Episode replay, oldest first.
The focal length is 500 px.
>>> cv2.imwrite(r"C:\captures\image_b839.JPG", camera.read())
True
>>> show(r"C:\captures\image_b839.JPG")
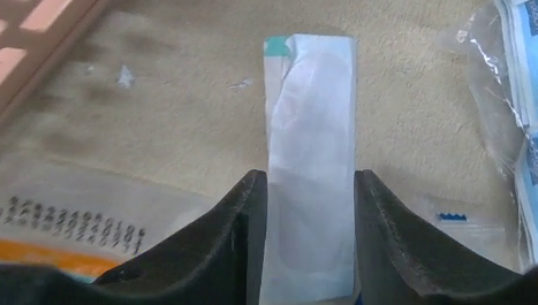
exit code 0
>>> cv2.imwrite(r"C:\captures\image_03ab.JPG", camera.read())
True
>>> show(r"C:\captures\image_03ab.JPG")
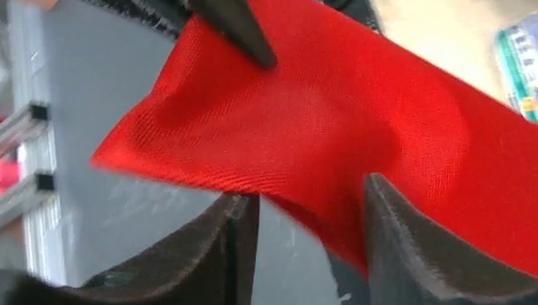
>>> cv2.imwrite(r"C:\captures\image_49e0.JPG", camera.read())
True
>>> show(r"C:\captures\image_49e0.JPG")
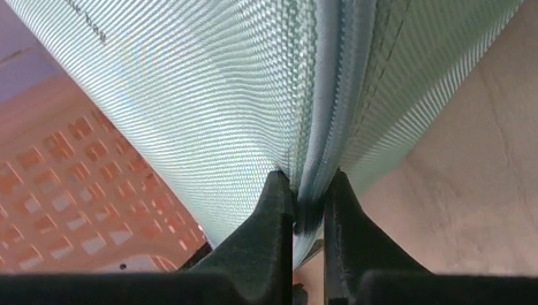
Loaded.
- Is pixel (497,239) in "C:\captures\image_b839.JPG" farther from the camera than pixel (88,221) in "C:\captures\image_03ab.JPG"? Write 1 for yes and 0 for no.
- 0
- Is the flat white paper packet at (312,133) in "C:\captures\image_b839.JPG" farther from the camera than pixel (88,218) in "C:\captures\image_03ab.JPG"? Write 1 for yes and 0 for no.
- 0
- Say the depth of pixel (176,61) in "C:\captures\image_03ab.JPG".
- 15.2 cm
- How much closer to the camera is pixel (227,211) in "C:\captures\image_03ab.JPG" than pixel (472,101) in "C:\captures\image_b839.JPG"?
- 5.6 cm
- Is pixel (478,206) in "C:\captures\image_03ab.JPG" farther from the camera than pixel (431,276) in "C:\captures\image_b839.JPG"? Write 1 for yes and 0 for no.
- 1
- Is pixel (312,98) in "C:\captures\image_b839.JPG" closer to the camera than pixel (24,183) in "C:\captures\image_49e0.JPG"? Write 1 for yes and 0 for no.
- 1
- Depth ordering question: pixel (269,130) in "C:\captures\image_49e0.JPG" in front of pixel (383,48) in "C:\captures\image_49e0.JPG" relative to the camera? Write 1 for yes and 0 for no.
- 0
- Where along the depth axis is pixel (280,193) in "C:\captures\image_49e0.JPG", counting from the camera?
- 12.2 cm
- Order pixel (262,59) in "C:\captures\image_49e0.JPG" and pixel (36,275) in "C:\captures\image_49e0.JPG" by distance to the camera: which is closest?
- Pixel (36,275) in "C:\captures\image_49e0.JPG"
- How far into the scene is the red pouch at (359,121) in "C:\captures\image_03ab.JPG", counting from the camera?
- 17.4 cm
